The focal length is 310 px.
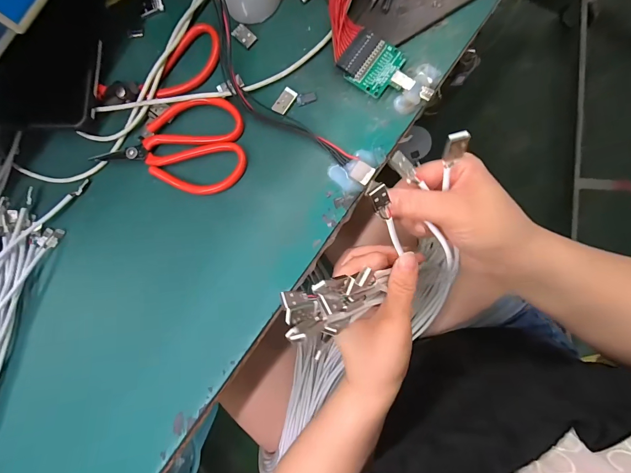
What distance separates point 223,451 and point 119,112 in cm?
113.2

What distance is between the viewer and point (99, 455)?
342mm

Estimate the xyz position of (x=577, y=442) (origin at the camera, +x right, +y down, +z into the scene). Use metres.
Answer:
(0.141, 0.111, 0.178)

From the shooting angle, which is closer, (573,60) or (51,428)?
(51,428)

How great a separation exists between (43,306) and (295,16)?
0.322m

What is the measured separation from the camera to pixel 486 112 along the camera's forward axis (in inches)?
34.52

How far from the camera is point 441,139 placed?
0.954 meters

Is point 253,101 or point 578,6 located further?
point 578,6

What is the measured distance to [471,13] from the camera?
0.231m

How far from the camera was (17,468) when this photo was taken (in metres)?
0.277

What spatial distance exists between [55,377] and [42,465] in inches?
3.54

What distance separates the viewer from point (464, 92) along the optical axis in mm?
878

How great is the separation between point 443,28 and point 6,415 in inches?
18.56

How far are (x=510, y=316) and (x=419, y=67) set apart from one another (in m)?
0.301

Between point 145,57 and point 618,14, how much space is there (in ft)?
4.169

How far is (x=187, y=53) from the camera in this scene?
0.838ft

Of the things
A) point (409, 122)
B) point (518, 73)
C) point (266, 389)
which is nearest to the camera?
point (409, 122)

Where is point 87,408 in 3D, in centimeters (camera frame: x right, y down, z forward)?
(-24.5, 18.4, 32.8)

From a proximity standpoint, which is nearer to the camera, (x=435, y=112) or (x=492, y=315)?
(x=492, y=315)

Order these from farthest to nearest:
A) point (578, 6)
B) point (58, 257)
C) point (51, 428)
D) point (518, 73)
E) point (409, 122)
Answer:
point (518, 73), point (578, 6), point (51, 428), point (58, 257), point (409, 122)

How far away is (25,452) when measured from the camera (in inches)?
11.03

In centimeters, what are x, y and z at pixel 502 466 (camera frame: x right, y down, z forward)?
(10.2, 12.7, 18.0)

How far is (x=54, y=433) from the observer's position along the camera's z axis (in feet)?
0.989
